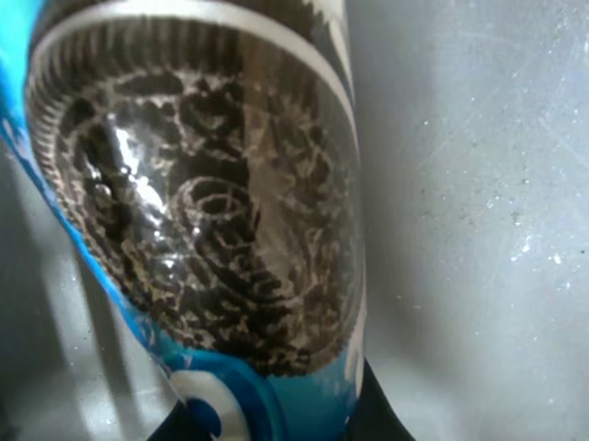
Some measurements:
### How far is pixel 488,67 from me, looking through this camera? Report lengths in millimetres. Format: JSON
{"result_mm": 89}

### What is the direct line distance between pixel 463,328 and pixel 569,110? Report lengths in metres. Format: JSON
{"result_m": 0.060}

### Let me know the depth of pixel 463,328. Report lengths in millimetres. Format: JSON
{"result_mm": 111}

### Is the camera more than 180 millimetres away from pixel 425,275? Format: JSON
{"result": false}

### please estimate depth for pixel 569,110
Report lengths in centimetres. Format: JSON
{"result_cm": 9.4}

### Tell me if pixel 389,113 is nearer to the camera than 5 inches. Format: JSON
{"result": true}

